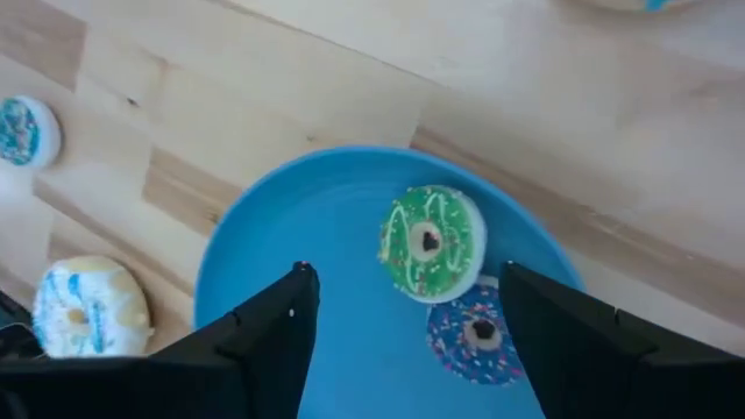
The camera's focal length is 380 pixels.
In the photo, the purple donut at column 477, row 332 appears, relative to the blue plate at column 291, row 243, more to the right.
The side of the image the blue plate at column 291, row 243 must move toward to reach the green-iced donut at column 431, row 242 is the right.
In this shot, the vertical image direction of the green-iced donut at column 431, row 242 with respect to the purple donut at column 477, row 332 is up.
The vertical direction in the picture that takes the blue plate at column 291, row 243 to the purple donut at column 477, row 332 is down.
